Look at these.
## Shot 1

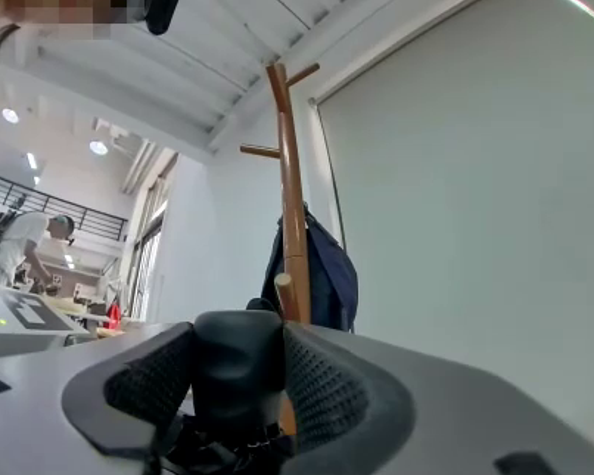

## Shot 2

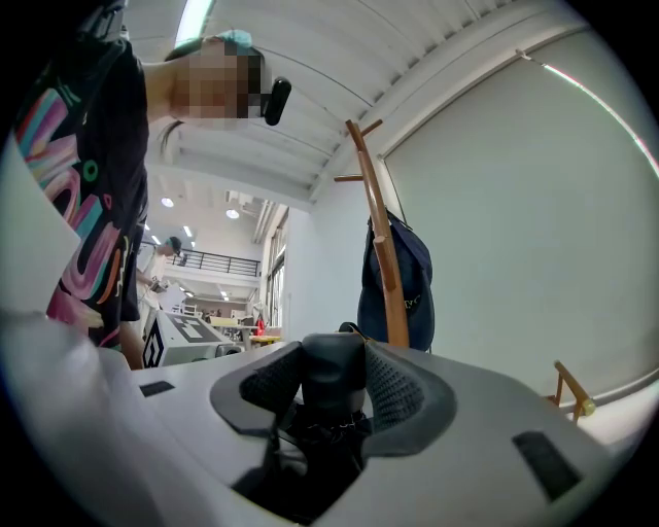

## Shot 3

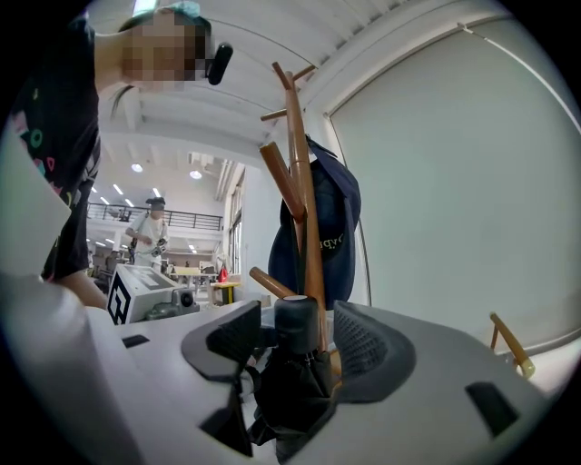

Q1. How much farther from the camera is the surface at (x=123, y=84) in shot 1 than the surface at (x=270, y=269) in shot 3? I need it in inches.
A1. 44.6 in

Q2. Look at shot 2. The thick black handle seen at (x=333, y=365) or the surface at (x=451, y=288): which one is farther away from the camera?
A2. the surface at (x=451, y=288)

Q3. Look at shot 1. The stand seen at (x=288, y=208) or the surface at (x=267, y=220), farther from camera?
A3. the surface at (x=267, y=220)

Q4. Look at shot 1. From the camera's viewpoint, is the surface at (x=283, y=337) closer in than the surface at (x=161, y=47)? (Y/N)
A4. Y

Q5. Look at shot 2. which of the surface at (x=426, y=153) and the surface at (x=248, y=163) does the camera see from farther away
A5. the surface at (x=248, y=163)

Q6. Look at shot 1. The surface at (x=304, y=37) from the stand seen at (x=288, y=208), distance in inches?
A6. ~68.7 in

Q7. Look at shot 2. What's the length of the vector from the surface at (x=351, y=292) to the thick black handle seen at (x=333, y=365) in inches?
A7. ~53.1 in

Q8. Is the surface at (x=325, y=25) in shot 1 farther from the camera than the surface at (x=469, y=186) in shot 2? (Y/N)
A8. Y

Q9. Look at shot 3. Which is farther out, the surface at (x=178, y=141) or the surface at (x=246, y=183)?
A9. the surface at (x=246, y=183)

